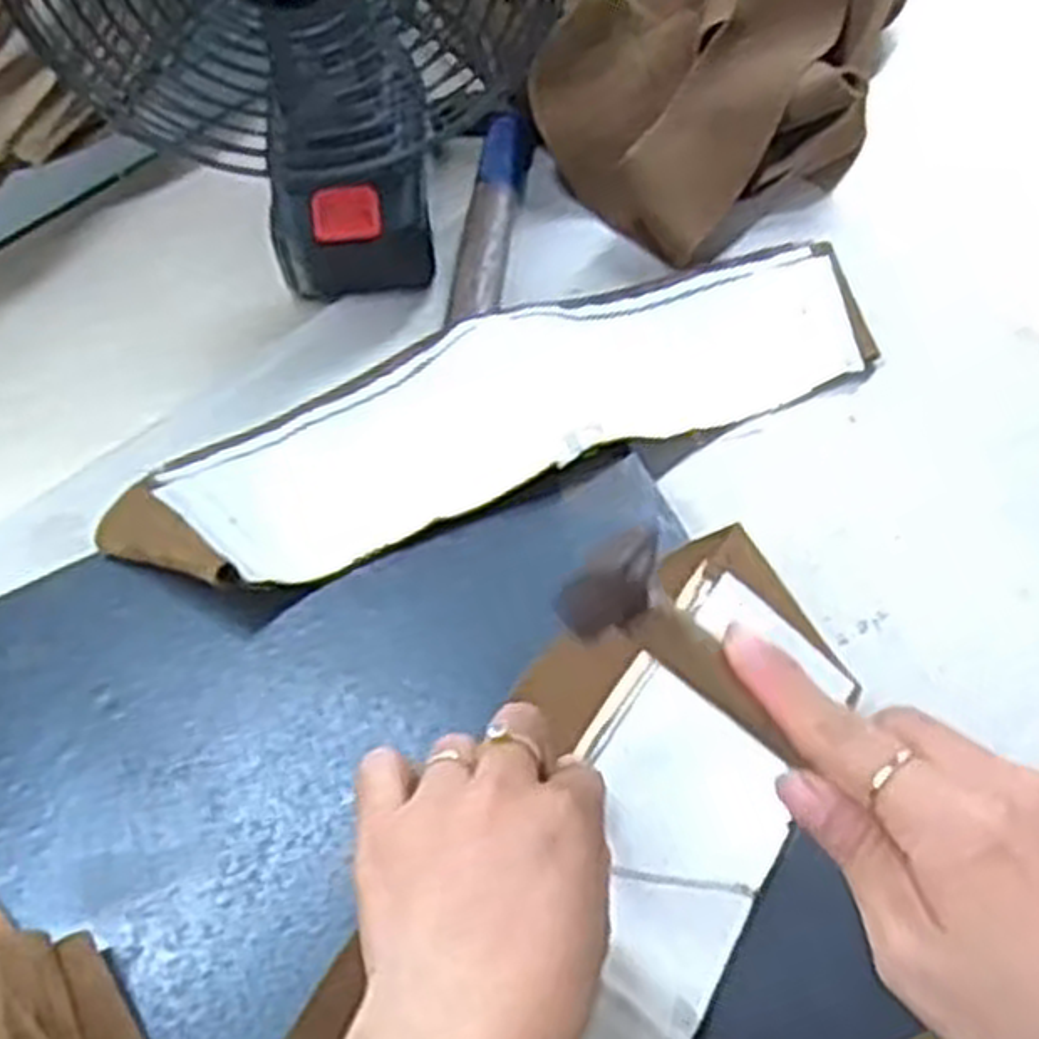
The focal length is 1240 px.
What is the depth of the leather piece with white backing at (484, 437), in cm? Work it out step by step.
Endpoints: (108, 556), (846, 284)
Actual size ≈ 34.0 cm
Size in pixels = √((846 - 108)² + (556 - 284)²) = 787 px
Depth = focal length · actual size / size in pixels = 1240 · 34.0 / 787 = 53.6 cm
